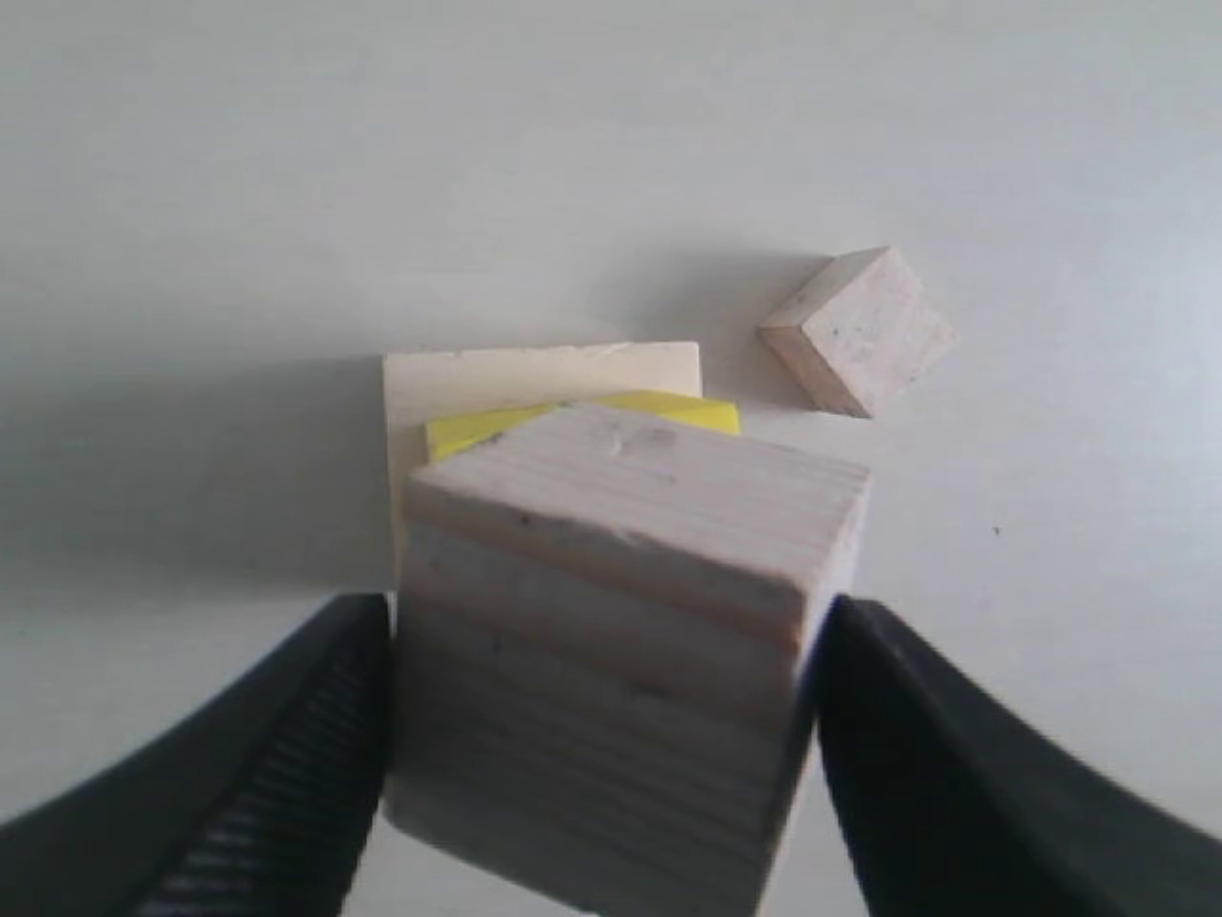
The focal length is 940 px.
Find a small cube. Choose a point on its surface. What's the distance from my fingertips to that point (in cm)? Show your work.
Where the fingertips would meet: at (620, 666), depth ~ 12.0 cm
Small cube: at (860, 333), depth ~ 29.1 cm
Ahead = object depth - fingertip depth = 29.1 - 12.0 = 17.1 cm
Right of the fingertips ~ 7.7 cm
Down from the fingertips ~ -5.7 cm
Total distance = sqrt(ahead**2 + right**2 + down**2) = sqrt(17.1**2 + 7.7**2 + (-5.7)**2) = 19.6 cm
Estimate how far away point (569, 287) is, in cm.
31.3
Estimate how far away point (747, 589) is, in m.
0.09
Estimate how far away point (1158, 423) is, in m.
0.36
